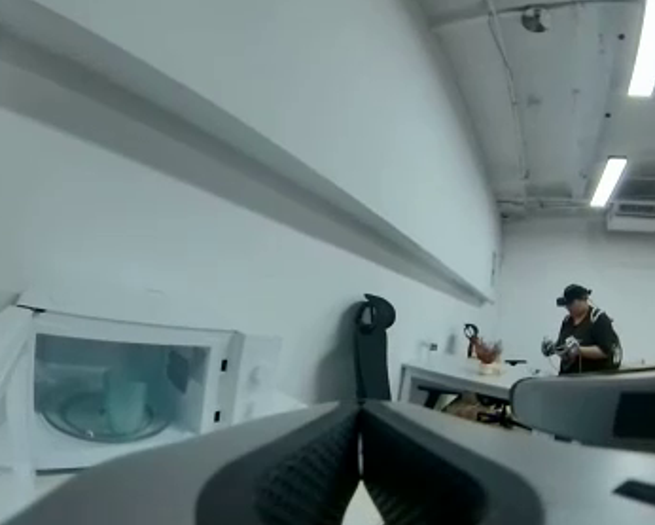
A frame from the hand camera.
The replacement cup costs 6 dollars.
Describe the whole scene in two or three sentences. A white microwave stands open on the left with a cup on its turntable, and the gripper's grey and black fingers fill the bottom of the view. Along a long white wall are a tall black object and a white table farther back. On the right, a person in dark clothes and headgear stands under bright ceiling lights, holding something in their hands.
Can you tell me whether the spot at column 284, row 118 or the spot at column 449, row 343 is closer to the camera? It's the spot at column 284, row 118.
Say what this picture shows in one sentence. A gripper's view of a white room shows an open microwave on the left and a person in dark clothing standing in the background on the right.
How far is the microwave at column 129, row 385 from where the picture was taken? The depth is 406 mm.
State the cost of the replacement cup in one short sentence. The replacement cup costs 6 dollars.
Along the optical axis, what's the offset from the spot at column 125, row 423 to the spot at column 479, row 137? The gap is 2184 mm.
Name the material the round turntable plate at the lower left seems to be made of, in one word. Glass
